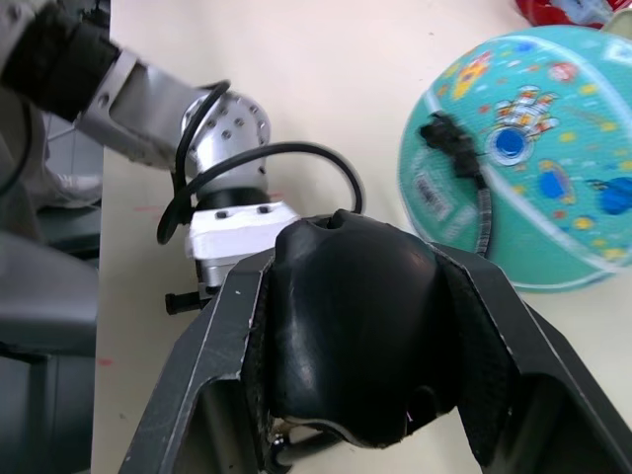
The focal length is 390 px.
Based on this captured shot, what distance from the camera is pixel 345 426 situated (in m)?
0.067

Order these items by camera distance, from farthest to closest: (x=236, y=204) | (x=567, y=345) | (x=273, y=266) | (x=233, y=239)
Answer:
(x=236, y=204) > (x=233, y=239) > (x=273, y=266) > (x=567, y=345)

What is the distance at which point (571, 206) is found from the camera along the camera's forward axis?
0.190m

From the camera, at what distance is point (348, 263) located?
0.075 meters

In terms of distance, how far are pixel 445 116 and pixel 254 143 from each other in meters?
0.118

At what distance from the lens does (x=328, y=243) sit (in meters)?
0.077

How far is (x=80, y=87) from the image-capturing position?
220 millimetres

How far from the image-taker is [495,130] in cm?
19.9

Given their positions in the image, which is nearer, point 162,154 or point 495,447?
point 495,447

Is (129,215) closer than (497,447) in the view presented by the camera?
No

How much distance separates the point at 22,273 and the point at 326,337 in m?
0.399

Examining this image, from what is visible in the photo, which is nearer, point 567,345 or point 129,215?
point 567,345

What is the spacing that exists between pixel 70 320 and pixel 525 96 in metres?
0.443

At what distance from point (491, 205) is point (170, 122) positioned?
0.198 metres

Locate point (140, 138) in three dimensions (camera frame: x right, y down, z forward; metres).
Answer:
(-0.110, -0.058, 0.240)

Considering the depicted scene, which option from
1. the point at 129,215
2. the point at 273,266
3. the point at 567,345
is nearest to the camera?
the point at 567,345

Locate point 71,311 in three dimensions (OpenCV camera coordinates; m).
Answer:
(-0.252, 0.084, 0.394)

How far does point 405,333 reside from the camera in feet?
0.232

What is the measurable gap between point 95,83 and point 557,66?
25.2 cm

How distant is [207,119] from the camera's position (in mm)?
242

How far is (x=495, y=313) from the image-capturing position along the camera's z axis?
6.4cm

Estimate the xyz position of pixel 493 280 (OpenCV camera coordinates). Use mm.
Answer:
(32, 9, 70)
